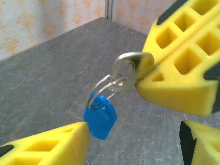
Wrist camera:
> To have my jaws aim straight at the silvery key at column 127, row 65, which way in my camera view: up or down?
up
> For alignment with the silvery key at column 127, row 65, what lateral step should the arm take (centimeters)? Count right as positive.
-0.3
